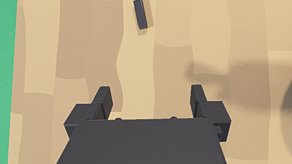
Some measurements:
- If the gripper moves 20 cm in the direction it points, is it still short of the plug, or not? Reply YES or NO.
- NO
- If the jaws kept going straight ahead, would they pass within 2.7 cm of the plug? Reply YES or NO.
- NO
